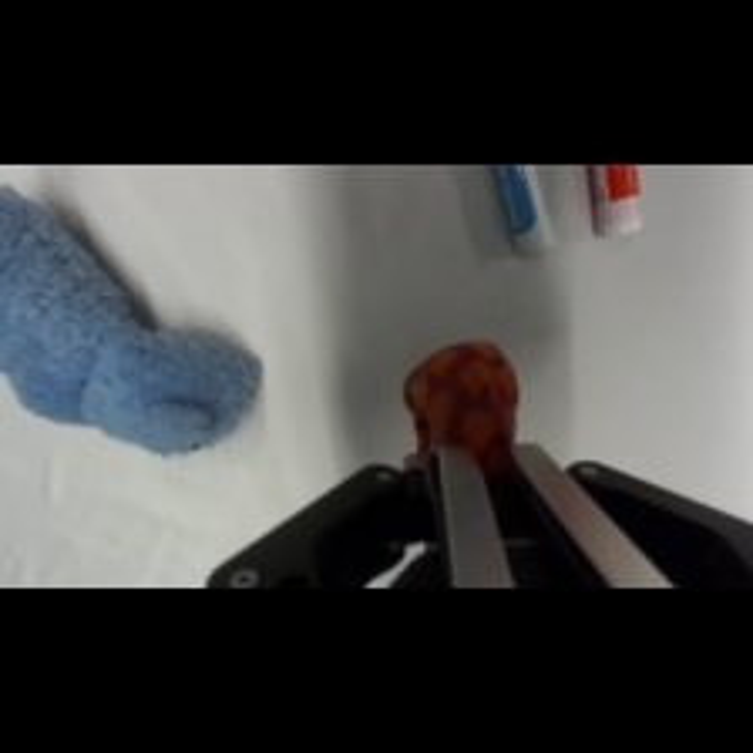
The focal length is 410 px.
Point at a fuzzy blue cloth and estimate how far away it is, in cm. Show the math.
Position in the image: (119, 354)
Opposite edges: (43, 415), (126, 297)
Size in the image = sqrt((126 - 43)^2 + (415 - 297)^2) = 144 px
Real size ≈ 6.5 cm
Distance = focal length * real size / size in the image = 410 * 6.5 / 144 = 18.5 cm
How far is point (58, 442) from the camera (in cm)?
24.3
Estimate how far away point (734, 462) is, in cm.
23.5
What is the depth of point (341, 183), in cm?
20.1
